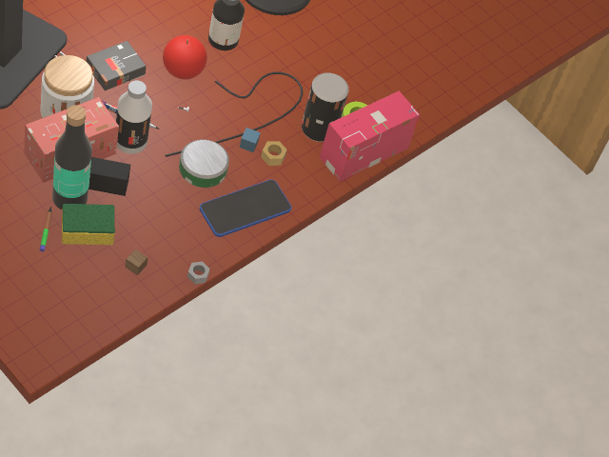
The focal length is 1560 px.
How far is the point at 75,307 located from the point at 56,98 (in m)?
0.377

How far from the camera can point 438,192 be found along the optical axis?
3660 mm

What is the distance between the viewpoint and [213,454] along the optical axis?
3178 millimetres

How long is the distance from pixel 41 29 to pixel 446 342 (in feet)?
3.785

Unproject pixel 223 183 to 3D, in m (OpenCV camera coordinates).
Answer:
(-0.142, -0.079, 2.736)

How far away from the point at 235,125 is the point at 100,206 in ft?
1.083

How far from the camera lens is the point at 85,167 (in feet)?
8.403

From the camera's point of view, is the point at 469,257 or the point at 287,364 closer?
the point at 287,364

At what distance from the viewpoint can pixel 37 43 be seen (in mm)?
2834

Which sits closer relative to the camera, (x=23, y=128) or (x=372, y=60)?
(x=23, y=128)

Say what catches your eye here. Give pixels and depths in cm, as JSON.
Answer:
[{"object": "nut", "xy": [273, 158], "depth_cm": 276.0}]

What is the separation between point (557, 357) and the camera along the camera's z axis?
11.325 ft

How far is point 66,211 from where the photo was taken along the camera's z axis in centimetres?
259.8

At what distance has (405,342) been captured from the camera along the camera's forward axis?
3.409m

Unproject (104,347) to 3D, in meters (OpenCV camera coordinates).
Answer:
(-0.322, 0.190, 2.511)

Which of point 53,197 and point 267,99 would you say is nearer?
point 53,197

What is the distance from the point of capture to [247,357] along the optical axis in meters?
3.321

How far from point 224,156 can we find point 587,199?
4.231 ft
